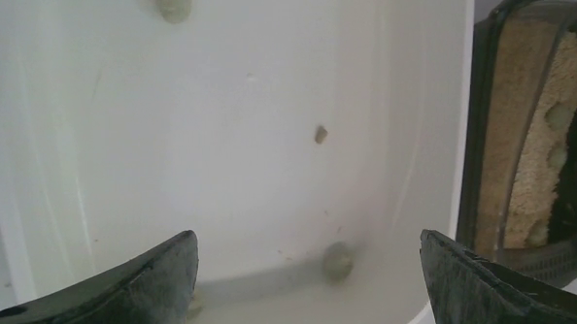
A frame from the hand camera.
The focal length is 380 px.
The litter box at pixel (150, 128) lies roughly 0.201 m from the fingertips.
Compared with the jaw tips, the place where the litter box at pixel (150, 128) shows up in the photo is higher.
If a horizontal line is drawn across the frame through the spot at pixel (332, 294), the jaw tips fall above it.
